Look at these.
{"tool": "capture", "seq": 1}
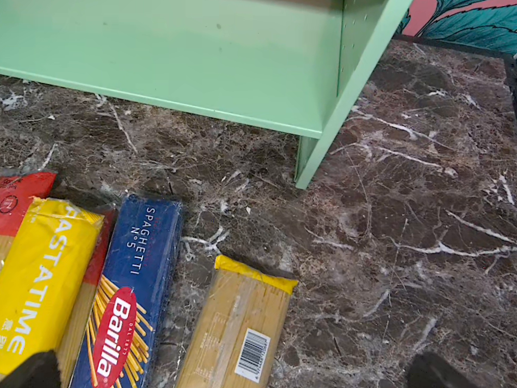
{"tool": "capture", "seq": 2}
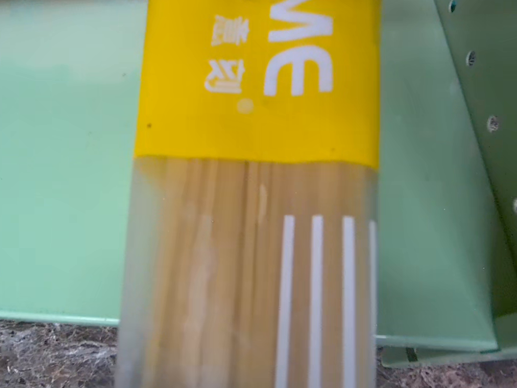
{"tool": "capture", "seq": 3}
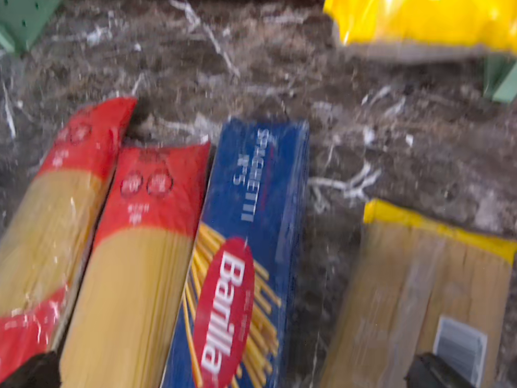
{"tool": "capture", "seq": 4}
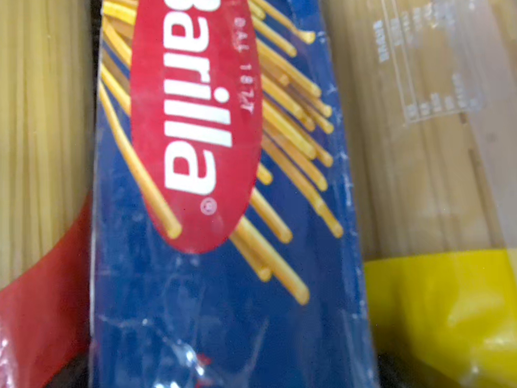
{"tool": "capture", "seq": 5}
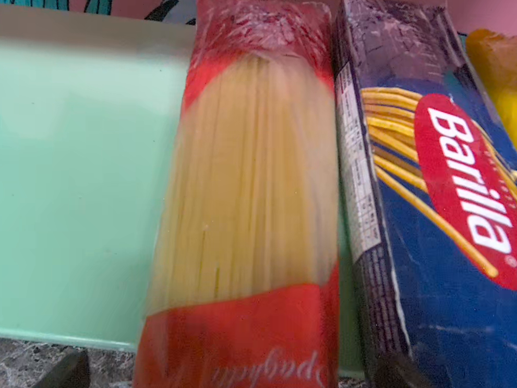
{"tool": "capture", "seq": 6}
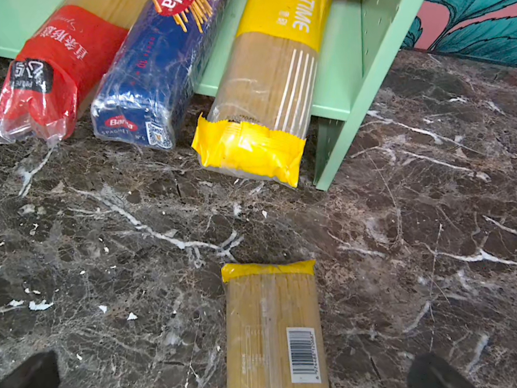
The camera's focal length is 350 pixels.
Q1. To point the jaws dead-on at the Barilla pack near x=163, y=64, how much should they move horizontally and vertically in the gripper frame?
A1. You'd go 4.6 cm to the left and 3.6 cm up.

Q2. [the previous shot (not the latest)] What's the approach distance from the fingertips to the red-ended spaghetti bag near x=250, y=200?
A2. 4.4 cm from the fingertips.

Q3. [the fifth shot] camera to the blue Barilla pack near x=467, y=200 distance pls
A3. Roughly 12.4 cm from the viewpoint.

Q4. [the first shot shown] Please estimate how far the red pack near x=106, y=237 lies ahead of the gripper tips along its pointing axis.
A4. Estimated 24.8 cm.

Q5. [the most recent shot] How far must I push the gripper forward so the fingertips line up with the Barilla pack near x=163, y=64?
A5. It's 19.9 cm.

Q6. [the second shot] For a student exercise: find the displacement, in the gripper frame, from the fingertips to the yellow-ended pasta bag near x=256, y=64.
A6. Move 0.7 cm to the right, 7.1 cm up and 2.1 cm forward.

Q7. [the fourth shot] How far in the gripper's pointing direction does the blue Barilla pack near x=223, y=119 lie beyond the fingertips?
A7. 1.4 cm ahead.

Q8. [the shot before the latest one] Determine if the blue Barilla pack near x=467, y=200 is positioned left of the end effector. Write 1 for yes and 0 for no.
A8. 0

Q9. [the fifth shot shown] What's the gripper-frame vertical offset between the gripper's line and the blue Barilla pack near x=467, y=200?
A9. 2.3 cm up in the wrist view.

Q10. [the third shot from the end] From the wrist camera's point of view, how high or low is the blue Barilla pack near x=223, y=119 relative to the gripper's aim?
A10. Just 6.1 cm up.

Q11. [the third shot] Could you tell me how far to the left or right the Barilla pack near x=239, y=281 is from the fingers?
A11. Looks like 0.7 cm to the right.

